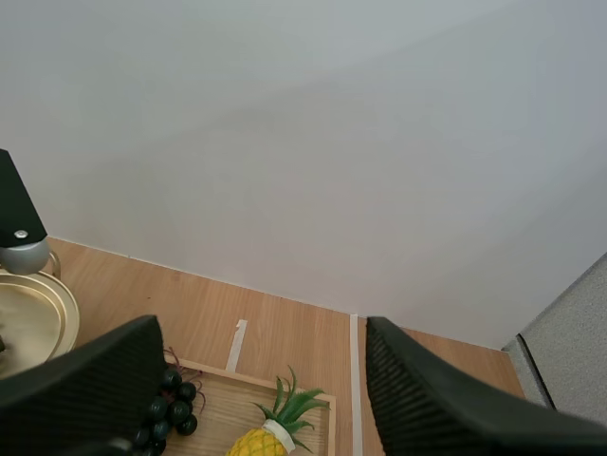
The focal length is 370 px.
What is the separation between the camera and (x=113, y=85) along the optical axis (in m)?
0.380

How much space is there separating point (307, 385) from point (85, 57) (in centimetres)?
44.1

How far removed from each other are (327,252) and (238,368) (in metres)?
0.186

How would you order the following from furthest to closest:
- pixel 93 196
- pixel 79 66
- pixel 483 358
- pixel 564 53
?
pixel 483 358 > pixel 93 196 > pixel 79 66 > pixel 564 53

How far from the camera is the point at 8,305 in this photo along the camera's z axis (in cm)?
36.1

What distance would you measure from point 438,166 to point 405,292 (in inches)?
7.94

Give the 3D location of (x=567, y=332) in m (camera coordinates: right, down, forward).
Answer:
(0.357, 0.136, 0.495)

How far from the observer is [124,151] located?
0.429 metres

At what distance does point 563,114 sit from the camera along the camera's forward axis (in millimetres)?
366

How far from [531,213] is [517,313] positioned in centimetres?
18.2

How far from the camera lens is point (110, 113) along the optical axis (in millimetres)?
401

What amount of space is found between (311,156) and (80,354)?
35.4cm

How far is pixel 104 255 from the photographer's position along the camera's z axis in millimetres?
527

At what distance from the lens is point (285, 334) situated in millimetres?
510

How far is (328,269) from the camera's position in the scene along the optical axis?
51.7cm

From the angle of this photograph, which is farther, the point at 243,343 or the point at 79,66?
the point at 243,343

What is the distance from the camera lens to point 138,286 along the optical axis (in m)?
0.504

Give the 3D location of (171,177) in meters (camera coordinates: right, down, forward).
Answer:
(-0.164, -0.066, 0.446)

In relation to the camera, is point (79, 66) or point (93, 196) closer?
point (79, 66)

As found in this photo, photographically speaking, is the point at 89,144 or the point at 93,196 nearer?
the point at 89,144

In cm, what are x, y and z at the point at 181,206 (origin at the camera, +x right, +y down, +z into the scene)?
(-16.0, -3.2, 47.2)

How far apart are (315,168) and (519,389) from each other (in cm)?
45.0

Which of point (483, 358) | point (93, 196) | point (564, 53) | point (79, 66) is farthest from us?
point (483, 358)
